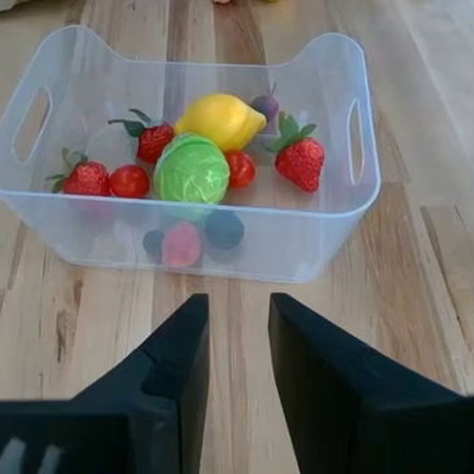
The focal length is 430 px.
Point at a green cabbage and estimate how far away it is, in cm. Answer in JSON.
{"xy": [190, 171], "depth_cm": 25.2}
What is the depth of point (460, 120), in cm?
33.0
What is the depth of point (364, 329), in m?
0.24
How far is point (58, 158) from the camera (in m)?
0.31
